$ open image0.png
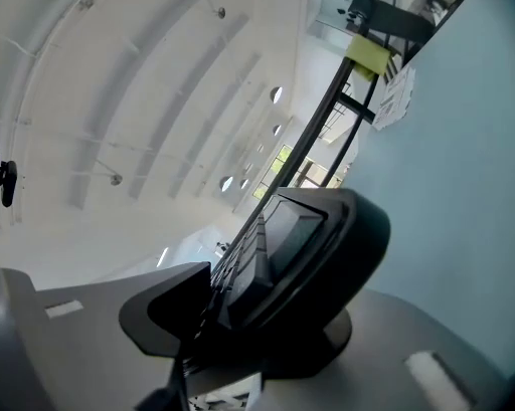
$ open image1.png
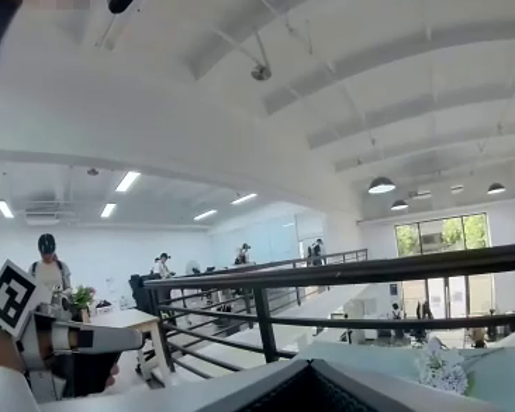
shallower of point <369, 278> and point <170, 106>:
point <369, 278>
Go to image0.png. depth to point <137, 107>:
1.55 meters
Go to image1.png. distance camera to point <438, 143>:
3.22 meters
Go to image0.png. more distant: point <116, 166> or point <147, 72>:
point <116, 166>
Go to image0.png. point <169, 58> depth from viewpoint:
1.47 meters
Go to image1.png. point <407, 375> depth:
0.27 meters
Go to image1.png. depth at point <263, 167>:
3.46 meters
